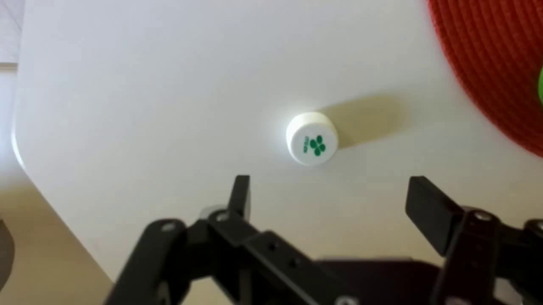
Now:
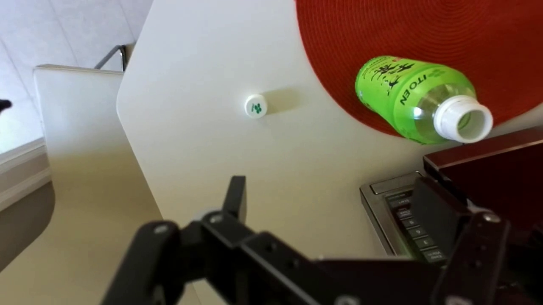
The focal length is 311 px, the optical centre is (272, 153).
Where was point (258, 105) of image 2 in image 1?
[317, 139]
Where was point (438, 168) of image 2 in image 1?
out of view
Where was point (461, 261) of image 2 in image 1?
on the gripper
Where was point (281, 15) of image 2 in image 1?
out of view
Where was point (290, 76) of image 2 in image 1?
[387, 70]
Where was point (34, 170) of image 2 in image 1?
out of view
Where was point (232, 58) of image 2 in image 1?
[255, 39]
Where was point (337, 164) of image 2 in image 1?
hidden
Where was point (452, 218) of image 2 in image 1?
on the gripper
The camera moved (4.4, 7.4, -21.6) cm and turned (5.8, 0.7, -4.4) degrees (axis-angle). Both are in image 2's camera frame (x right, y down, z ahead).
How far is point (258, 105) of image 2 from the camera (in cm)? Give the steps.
Match in image 1: (317, 139)
Lens distortion: small
Corrected for the turn = (317, 139) rotated by (-5.8, -0.7, 4.4) degrees = (313, 174)
Shift in y = 174 − 105 = 69 px
Pixels from centre = 174 − 153 = 21 px
Depth = (focal length × move down − pixels from centre × move ahead) ÷ shift = (311 × 7.4 − 21 × (-21.6)) ÷ 69 = (2301.4 − (-453.6)) ÷ 69 = 2755 ÷ 69 = 39.9 cm
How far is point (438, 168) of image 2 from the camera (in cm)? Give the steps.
Match in image 1: out of view, so can't triangulate
Estimated depth ≈ 38.0 cm
